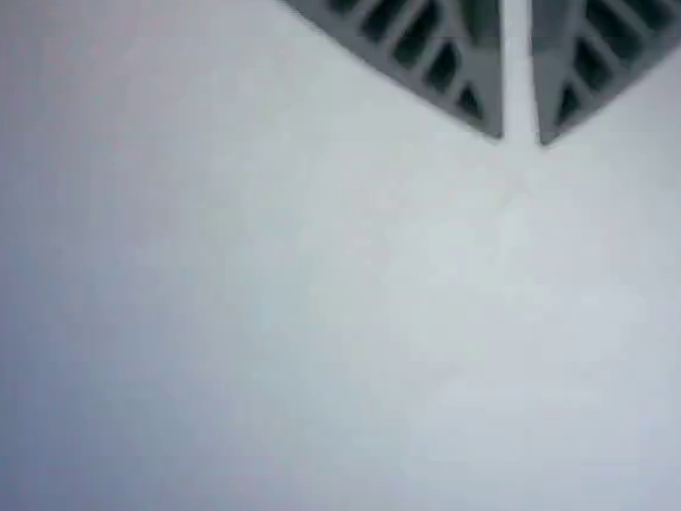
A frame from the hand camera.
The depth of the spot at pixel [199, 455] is 157 millimeters.
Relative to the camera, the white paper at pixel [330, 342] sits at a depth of 172 millimeters.
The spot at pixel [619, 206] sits 196 millimeters from the camera.
